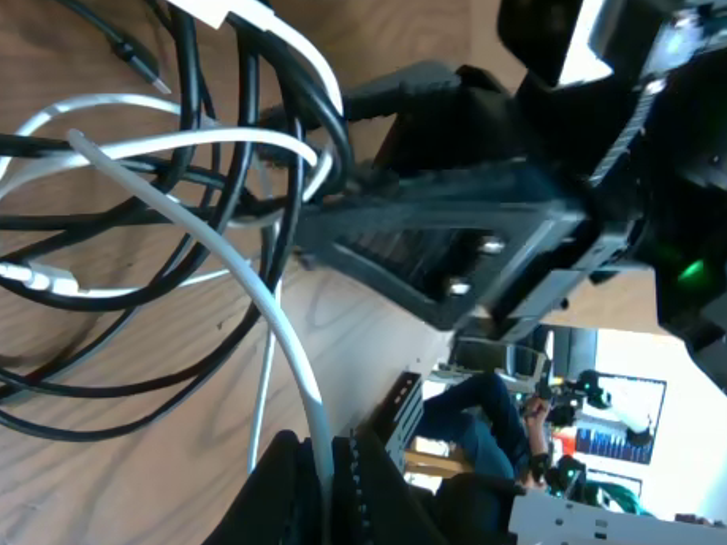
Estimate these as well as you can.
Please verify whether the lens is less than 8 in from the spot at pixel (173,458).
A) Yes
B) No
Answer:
B
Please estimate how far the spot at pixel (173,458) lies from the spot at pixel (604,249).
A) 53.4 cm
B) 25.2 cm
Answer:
B
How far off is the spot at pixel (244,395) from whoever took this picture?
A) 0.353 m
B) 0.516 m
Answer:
A
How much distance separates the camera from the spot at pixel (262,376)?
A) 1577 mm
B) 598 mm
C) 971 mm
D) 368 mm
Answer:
D
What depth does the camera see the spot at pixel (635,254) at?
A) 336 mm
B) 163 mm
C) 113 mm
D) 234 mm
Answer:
D
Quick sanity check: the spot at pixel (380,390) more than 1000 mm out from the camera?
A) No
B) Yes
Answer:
A
